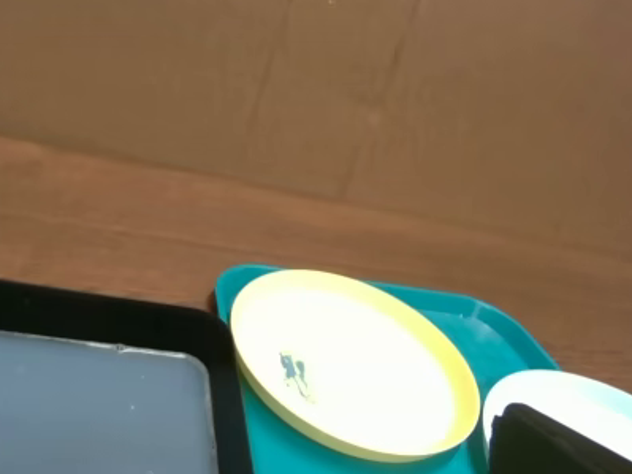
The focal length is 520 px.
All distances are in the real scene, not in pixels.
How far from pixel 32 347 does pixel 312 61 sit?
0.433 m

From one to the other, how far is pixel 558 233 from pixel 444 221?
0.201 meters

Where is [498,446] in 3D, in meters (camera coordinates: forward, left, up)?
(0.100, -0.033, -0.039)

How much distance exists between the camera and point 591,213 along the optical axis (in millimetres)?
826

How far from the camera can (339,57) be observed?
0.593 metres

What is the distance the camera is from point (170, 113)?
1.858ft

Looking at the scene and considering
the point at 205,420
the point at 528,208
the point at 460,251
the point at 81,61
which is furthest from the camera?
the point at 528,208

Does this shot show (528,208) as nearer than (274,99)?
No

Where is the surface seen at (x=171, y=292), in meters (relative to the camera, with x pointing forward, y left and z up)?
(0.394, 0.113, -0.044)

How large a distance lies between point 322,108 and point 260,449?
1.396 feet

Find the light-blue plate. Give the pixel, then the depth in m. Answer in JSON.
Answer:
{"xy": [623, 431], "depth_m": 0.414}

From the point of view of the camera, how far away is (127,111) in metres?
0.551

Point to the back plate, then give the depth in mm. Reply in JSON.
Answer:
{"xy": [352, 363], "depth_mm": 392}

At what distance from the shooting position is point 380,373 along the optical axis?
0.393 metres

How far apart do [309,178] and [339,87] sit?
0.116 meters

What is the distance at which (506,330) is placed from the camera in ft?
1.681

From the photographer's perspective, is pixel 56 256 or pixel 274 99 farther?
pixel 274 99

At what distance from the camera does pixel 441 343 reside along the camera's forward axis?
428 millimetres

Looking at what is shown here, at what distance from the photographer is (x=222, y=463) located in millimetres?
268
